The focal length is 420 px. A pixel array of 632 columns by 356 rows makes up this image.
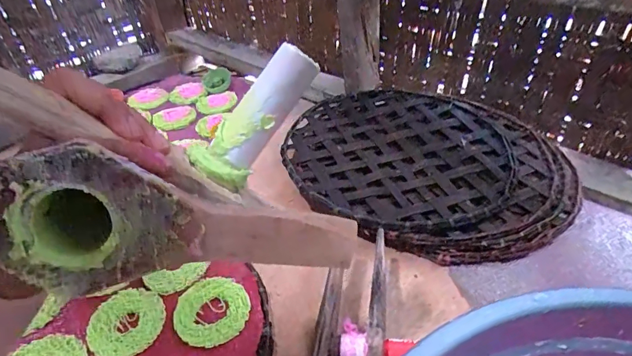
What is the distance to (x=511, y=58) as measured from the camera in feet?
2.45

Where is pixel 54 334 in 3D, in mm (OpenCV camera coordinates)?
(-284, 170, 453)

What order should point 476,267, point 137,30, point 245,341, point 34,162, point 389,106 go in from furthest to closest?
point 137,30 > point 389,106 > point 476,267 > point 245,341 > point 34,162

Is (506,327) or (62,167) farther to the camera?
(506,327)

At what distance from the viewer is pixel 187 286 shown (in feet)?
1.60

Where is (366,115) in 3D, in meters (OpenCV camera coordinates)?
(0.091, -0.113, 0.759)

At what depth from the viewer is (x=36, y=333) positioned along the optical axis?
0.46 meters

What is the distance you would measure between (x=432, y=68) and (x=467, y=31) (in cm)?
9.8

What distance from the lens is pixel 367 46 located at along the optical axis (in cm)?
85.4

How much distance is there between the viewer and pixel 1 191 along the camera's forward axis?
174 millimetres

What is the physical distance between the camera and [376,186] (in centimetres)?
59.0

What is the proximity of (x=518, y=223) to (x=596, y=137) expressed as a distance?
0.29 meters

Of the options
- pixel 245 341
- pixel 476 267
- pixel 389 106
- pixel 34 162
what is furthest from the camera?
pixel 389 106

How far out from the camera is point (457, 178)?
0.60 meters

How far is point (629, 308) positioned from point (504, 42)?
1.905ft

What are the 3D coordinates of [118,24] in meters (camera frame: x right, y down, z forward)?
(-0.591, -0.459, 1.245)

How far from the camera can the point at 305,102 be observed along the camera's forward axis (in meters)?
0.91

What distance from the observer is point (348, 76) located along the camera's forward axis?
2.927ft

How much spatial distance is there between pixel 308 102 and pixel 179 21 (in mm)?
634

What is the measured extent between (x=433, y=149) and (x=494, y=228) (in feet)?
0.60

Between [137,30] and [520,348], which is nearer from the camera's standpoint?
[520,348]

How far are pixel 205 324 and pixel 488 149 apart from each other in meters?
0.49

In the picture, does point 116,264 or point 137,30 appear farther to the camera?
point 137,30
